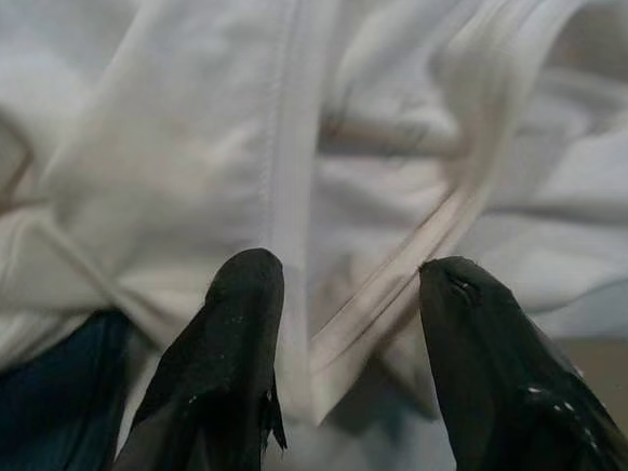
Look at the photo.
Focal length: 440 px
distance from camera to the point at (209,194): 102 mm
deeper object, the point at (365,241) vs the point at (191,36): the point at (365,241)
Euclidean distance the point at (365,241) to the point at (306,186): 23 mm
